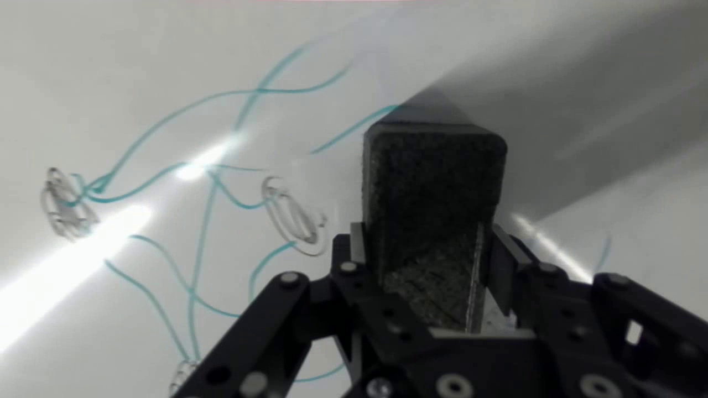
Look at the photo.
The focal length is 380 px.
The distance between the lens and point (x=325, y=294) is 120 millimetres.
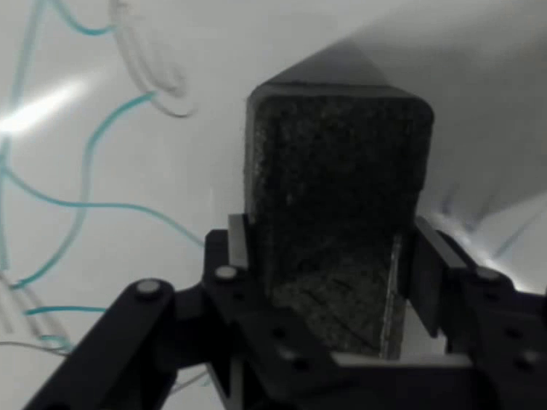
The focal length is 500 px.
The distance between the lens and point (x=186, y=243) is 179 millimetres.
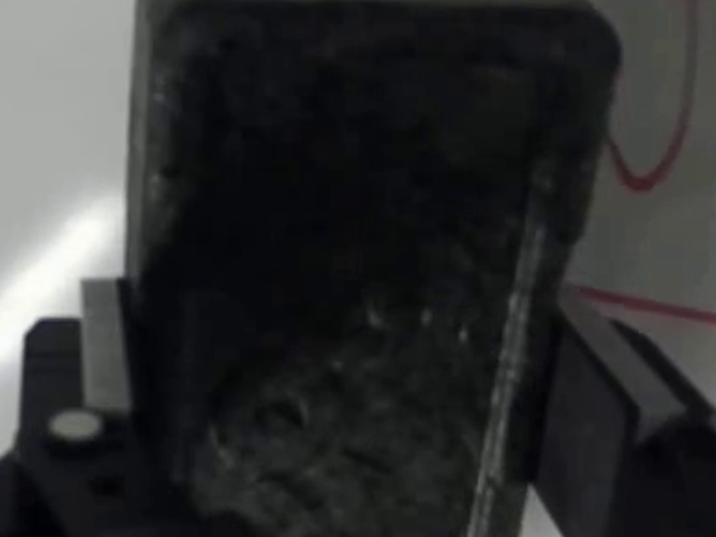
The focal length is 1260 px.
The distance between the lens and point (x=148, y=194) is 141 millimetres.
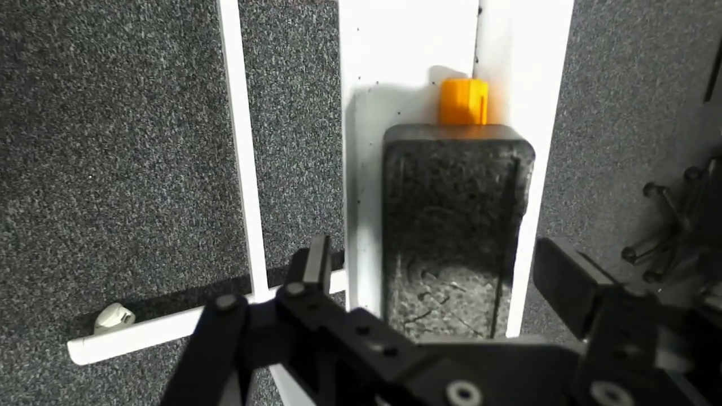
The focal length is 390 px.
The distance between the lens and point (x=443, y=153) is 134 millimetres.
